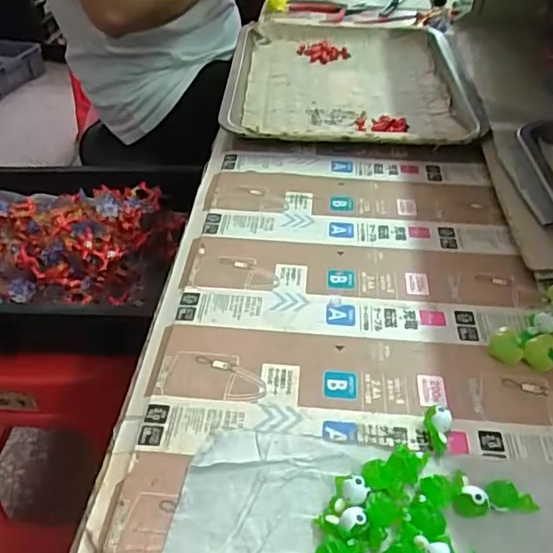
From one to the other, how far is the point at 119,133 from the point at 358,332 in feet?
2.865

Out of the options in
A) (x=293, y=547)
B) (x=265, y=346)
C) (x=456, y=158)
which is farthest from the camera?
(x=456, y=158)

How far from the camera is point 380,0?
86.8 cm

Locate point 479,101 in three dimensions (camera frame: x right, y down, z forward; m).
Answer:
(0.209, -0.180, 0.590)

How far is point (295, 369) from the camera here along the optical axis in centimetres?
35.6

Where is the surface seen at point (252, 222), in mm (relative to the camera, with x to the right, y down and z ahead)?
(-19, -44, 470)

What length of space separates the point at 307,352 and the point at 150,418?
0.105 m

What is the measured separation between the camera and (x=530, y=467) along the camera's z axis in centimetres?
30.6

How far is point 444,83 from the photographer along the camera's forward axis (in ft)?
2.142

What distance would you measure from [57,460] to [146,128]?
0.702 m

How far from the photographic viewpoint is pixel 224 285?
0.413m

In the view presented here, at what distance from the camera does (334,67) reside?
720mm

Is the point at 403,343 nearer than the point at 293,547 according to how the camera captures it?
No

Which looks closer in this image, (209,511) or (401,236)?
(209,511)

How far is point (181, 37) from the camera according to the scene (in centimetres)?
96.2

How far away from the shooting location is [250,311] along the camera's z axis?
39.6 centimetres

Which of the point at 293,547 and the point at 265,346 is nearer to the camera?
the point at 293,547

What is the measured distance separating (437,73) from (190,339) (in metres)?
0.482

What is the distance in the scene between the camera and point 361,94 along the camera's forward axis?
643mm

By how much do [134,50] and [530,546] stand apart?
95.9 centimetres

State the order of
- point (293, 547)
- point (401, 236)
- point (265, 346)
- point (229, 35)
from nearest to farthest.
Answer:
1. point (293, 547)
2. point (265, 346)
3. point (401, 236)
4. point (229, 35)

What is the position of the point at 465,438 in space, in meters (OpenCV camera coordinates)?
(0.106, 0.091, 0.322)

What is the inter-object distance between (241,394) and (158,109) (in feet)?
2.676
